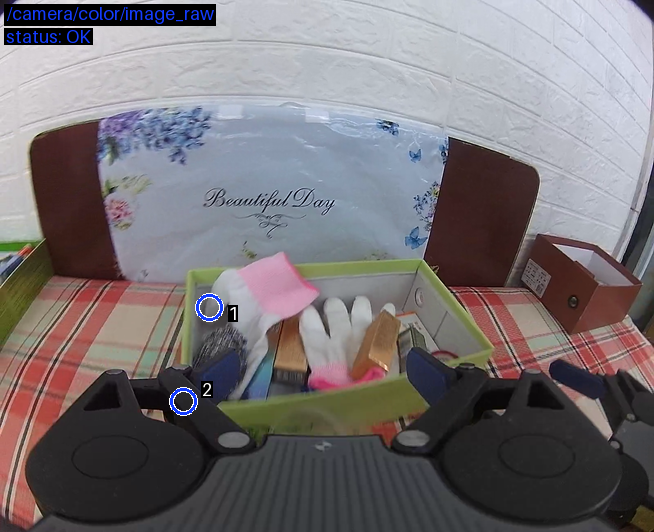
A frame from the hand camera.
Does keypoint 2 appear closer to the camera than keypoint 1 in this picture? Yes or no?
Yes
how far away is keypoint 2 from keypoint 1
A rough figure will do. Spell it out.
Twenty-five centimetres
